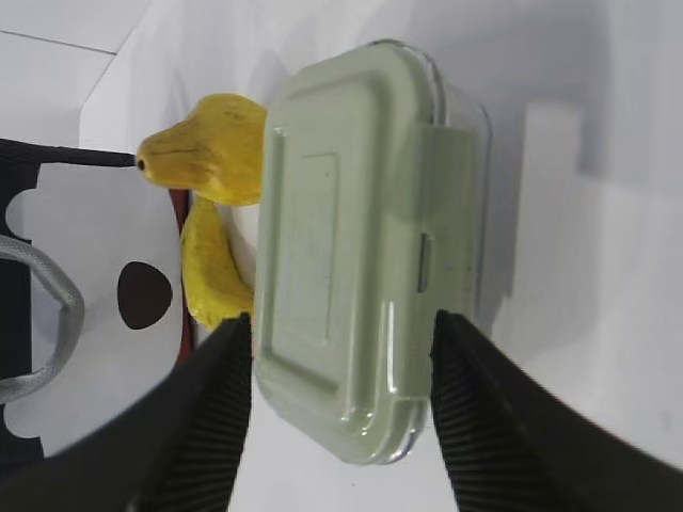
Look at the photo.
To center the lunch box at pixel (363, 245) on the gripper's axis, what sideways and vertical motion is required? Round it.
Right: 1 centimetre, up: 0 centimetres.
What is the remaining forward travel for the fingers to reach the lunch box at pixel (363, 245)? Round it.
5 centimetres.
